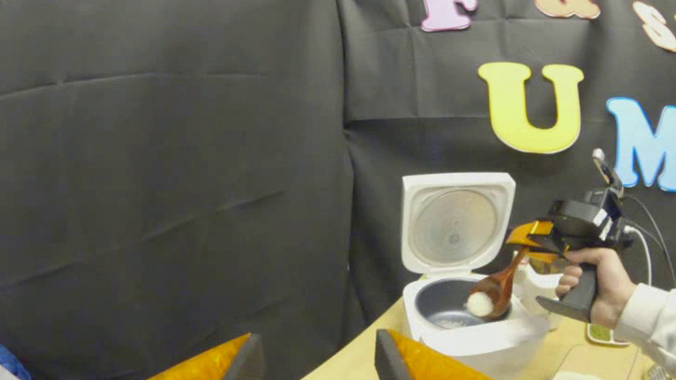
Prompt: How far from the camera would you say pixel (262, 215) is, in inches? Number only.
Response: 36.0

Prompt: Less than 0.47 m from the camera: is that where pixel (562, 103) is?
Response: Nope

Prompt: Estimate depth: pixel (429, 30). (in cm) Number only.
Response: 96.7

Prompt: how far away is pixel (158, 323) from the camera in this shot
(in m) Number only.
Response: 0.640

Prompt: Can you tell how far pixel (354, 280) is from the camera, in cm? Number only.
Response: 131.4

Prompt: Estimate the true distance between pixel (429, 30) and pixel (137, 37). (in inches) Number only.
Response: 39.3

